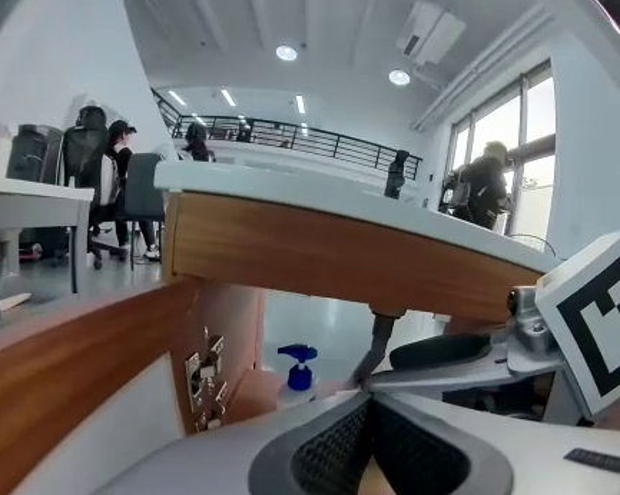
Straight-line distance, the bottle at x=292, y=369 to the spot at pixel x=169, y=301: 6.7 inches.
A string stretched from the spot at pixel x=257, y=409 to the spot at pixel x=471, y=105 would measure 250.4 inches.
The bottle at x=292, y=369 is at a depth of 9.9 inches.
